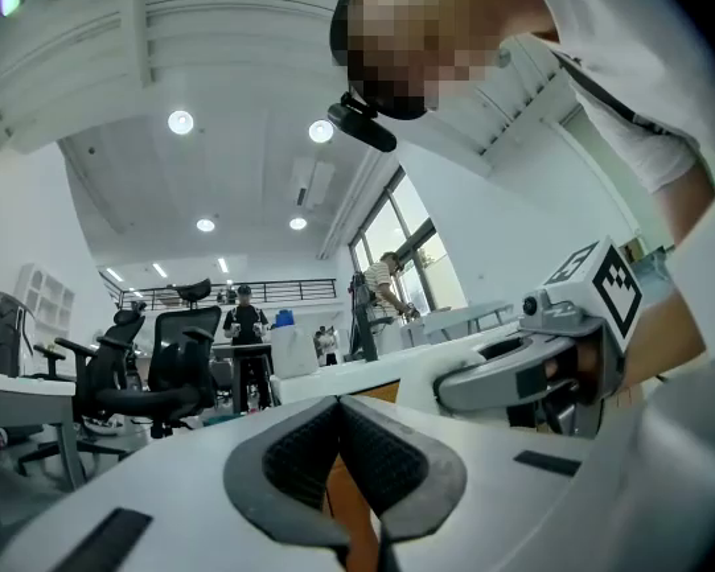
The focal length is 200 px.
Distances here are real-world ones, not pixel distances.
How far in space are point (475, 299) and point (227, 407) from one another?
496.9 centimetres

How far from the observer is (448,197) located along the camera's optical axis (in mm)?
3394

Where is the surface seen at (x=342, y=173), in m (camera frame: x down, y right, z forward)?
(-3.374, -0.384, 5.592)

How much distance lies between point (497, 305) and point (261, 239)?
766.6cm

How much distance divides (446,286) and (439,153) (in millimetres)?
2604

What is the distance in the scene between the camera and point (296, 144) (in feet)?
14.642

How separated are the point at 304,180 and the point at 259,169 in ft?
4.304

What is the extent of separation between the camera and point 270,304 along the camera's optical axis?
6405 millimetres

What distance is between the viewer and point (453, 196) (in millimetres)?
3292

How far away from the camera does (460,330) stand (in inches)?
86.52

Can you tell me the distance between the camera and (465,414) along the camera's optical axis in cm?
12.6

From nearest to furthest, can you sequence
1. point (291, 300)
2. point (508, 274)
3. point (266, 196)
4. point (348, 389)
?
point (348, 389)
point (508, 274)
point (266, 196)
point (291, 300)

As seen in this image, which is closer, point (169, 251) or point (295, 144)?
point (295, 144)

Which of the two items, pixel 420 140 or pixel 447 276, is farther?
pixel 447 276

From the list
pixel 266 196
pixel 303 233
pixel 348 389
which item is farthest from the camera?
pixel 303 233

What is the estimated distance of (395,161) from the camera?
15.854 ft

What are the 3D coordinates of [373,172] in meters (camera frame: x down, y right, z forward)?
(-3.144, 0.477, 5.183)

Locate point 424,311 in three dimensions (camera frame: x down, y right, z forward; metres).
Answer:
(0.574, 1.583, 4.574)

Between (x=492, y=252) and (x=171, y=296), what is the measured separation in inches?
350.52

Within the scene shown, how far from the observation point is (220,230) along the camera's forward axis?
618.1cm

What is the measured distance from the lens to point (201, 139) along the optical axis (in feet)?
11.178

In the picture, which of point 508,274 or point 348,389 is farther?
point 508,274

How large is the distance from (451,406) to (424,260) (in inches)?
185.77
